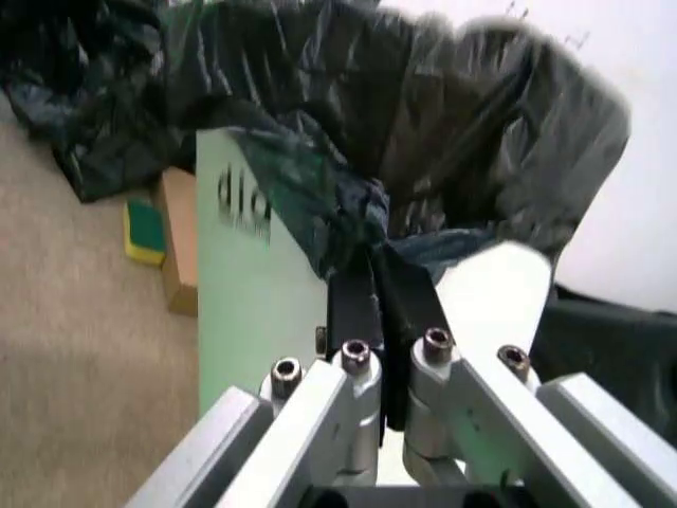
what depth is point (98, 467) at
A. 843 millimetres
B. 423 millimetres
B
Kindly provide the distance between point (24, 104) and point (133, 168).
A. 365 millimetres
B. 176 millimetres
B
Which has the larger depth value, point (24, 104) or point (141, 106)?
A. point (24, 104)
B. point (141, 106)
B
